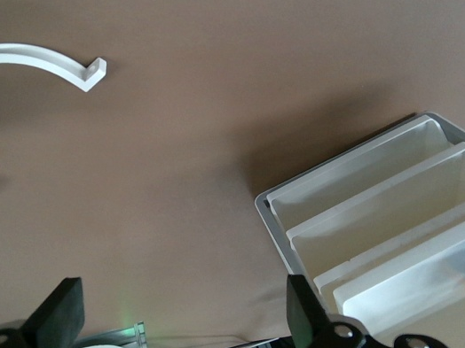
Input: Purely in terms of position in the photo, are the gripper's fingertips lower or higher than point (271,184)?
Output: lower
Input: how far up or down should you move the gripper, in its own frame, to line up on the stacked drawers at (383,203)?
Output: down: 2.3 centimetres
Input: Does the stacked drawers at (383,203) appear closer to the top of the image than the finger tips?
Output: yes
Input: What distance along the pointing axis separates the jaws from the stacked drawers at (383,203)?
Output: around 25.8 centimetres
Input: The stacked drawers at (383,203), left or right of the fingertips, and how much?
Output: right: 22.6 centimetres
